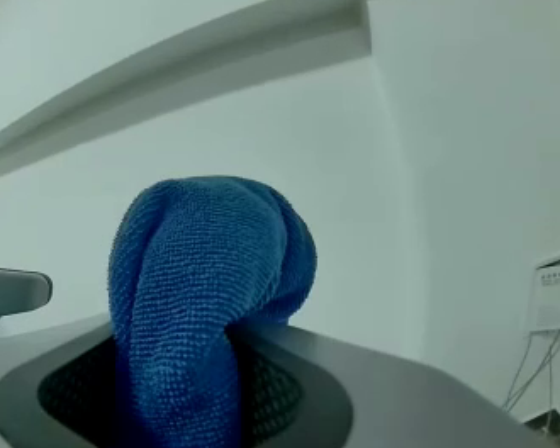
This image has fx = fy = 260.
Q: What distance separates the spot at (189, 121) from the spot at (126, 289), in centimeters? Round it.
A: 81 centimeters
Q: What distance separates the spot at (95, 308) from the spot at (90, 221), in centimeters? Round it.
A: 42 centimeters
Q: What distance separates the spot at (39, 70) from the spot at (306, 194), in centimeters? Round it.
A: 109 centimeters
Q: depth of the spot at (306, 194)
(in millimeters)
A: 784 millimeters
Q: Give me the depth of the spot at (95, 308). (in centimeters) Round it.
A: 93 centimeters
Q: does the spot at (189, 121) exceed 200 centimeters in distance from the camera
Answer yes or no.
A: No
